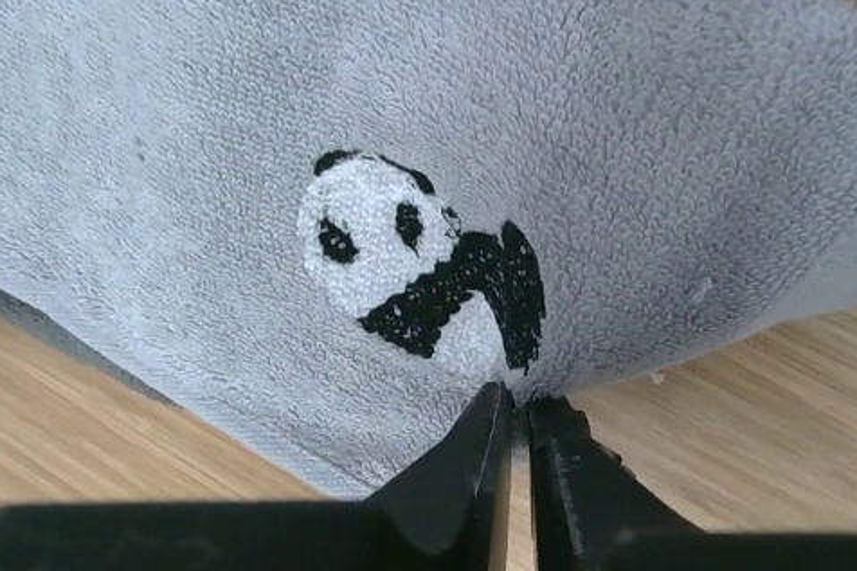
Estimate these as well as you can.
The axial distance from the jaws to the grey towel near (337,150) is 3 centimetres.
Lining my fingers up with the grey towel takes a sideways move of 4 centimetres left.
